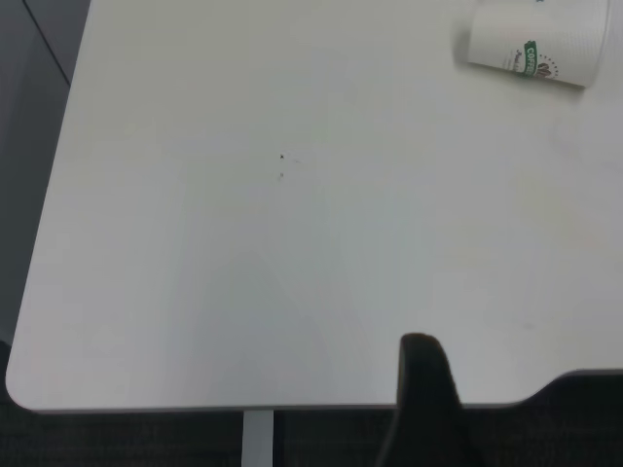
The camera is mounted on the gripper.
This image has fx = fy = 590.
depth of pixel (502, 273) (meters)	0.504
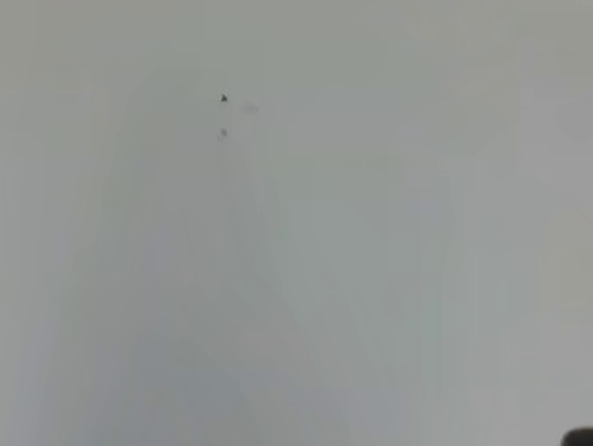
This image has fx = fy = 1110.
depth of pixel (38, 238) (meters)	0.528
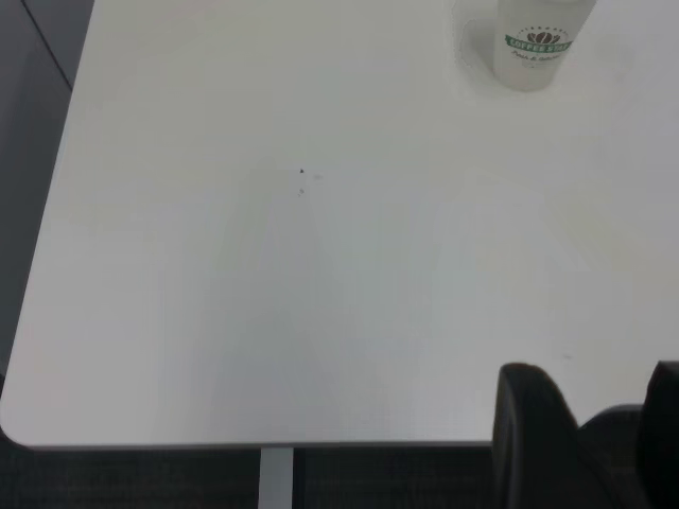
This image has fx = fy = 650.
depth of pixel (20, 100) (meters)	0.866
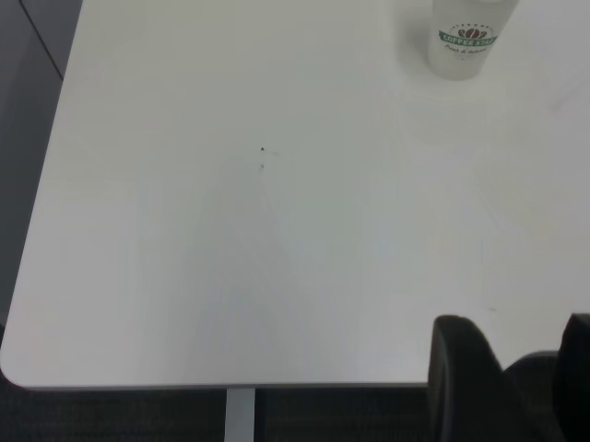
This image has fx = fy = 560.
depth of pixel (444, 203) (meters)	0.532
